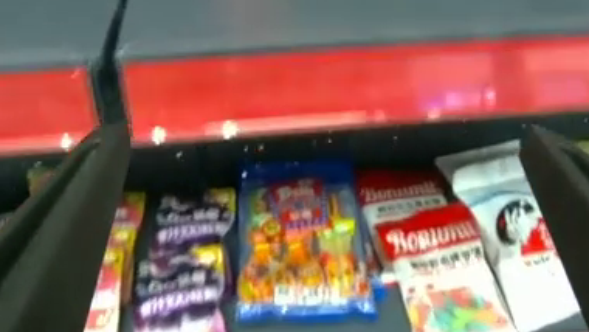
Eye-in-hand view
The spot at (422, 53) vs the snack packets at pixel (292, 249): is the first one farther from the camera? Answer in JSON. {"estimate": false}
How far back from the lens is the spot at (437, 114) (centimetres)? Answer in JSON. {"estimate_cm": 27.0}
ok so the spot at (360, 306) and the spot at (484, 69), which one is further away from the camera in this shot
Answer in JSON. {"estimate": "spot at (360, 306)"}
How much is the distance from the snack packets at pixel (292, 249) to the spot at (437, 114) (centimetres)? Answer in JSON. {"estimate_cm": 37.9}
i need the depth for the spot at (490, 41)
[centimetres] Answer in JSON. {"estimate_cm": 26.3}
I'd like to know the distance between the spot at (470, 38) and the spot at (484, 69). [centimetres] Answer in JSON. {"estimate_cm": 1.8}
